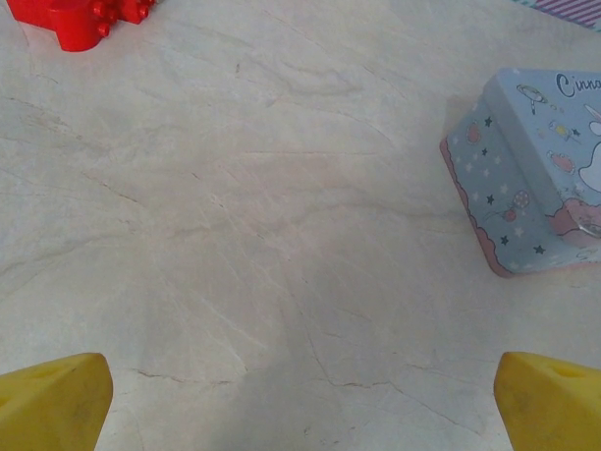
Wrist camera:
Estimate the distance from the camera to the point at (458, 387). Reply in plain English.

Estimated at 22.9 centimetres.

Give a pixel on a pastel blue cartoon tin, and its distance along the optical axis in centimetres. (Use "unknown" if it's out of view.)

(541, 180), 23.0 centimetres

Tell me how much more distant the point at (126, 73) is than the point at (30, 420). Reply in plain English.

Around 21.1 centimetres, I think.

Point to a red block. (Use "unknown" if it's out of view.)

(81, 12)

